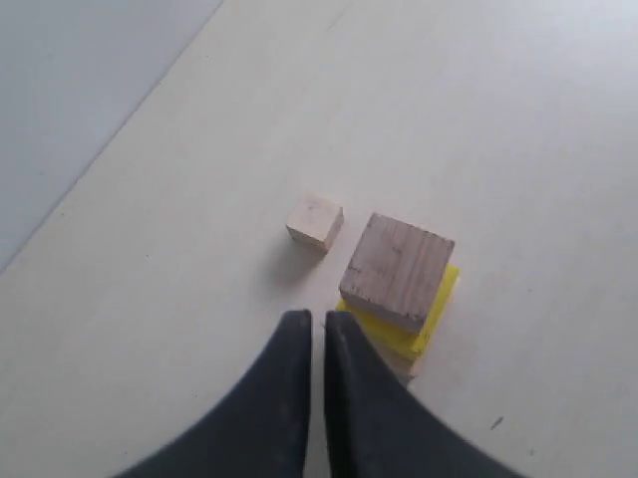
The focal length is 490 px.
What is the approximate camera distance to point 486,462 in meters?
0.062

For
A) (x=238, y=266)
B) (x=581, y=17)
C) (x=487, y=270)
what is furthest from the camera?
(x=581, y=17)

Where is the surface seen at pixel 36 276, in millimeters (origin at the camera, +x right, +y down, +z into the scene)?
(-287, 61, 508)

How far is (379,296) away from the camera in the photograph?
262 millimetres

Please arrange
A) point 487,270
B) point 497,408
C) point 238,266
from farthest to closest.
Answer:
point 238,266
point 487,270
point 497,408

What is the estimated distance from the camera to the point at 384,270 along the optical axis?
266 mm

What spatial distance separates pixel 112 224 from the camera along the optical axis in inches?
20.35

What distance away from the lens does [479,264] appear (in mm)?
450

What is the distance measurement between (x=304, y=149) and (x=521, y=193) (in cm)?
21.8

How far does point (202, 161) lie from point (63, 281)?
7.28 inches

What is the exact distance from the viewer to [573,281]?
43.4 cm

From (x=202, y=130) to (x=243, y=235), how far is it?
13.5 centimetres

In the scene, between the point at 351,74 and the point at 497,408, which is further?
the point at 351,74

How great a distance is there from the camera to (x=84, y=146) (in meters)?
0.530

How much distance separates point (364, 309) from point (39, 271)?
38.2 centimetres

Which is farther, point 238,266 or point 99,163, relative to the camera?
point 99,163

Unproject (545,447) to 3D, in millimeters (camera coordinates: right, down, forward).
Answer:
(182, 184, 394)

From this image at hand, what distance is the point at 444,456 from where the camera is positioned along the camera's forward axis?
0.207 feet

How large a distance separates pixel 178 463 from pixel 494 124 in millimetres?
493

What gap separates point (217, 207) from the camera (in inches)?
19.94

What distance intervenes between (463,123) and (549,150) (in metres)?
0.085

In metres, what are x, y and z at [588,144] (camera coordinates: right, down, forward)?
(0.260, -0.069, 0.475)
